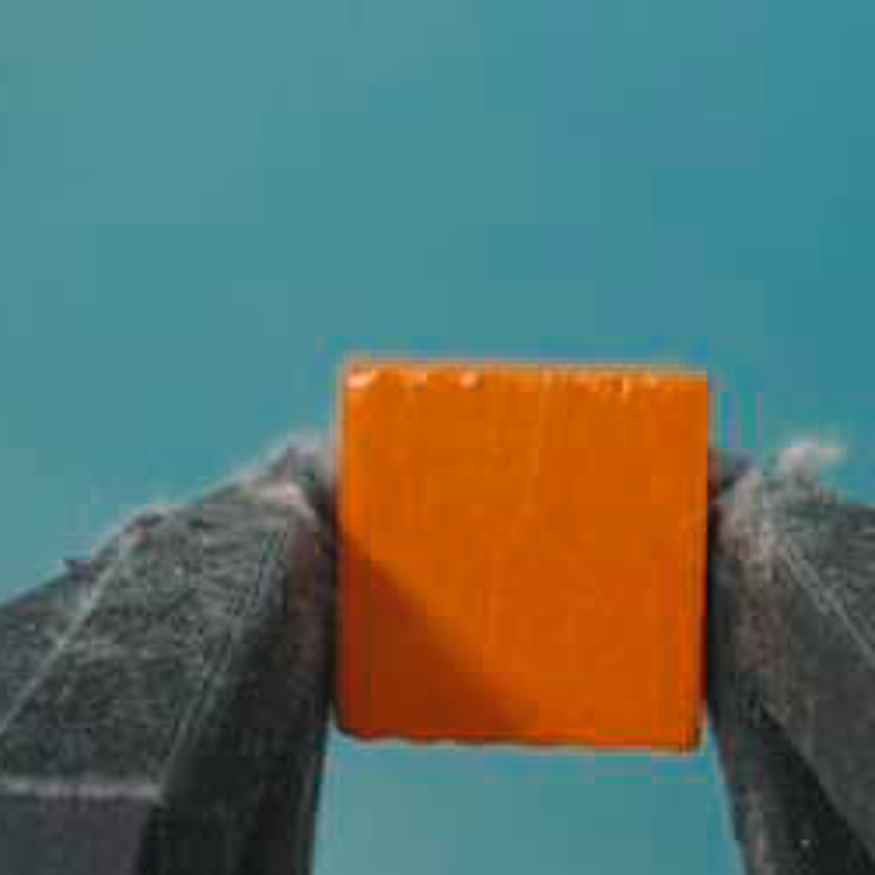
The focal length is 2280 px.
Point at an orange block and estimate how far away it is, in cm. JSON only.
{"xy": [523, 502], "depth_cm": 13.9}
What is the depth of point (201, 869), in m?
0.097
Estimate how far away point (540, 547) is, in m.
0.139
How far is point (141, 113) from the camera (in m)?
0.336
